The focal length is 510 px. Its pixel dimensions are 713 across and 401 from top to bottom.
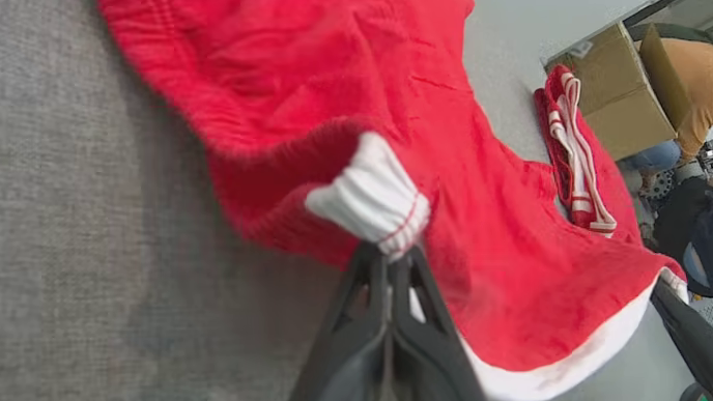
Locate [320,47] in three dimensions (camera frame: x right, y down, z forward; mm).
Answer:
(-10, -44, 147)

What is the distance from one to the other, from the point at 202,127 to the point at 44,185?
3.9 cm

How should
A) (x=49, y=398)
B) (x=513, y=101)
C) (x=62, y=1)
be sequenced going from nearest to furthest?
(x=49, y=398), (x=62, y=1), (x=513, y=101)

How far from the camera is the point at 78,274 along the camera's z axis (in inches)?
4.61

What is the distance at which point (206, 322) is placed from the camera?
13.8 cm

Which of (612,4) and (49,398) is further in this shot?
(612,4)

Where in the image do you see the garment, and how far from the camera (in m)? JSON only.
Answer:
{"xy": [290, 29], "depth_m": 0.149}

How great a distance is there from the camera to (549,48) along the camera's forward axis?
116.4 centimetres

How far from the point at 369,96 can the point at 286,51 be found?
0.088 ft

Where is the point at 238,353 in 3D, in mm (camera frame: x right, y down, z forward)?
(-34, 44, 143)

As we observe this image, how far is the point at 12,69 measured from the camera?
4.75 inches

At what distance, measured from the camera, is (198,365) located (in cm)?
13.3

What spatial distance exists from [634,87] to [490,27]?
34.41 inches

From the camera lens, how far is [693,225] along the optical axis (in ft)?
6.748

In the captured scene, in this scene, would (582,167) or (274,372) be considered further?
(582,167)

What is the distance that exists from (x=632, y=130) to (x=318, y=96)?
1.354 metres

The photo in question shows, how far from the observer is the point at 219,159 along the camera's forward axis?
5.33 inches

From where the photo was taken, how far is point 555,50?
1.176 metres
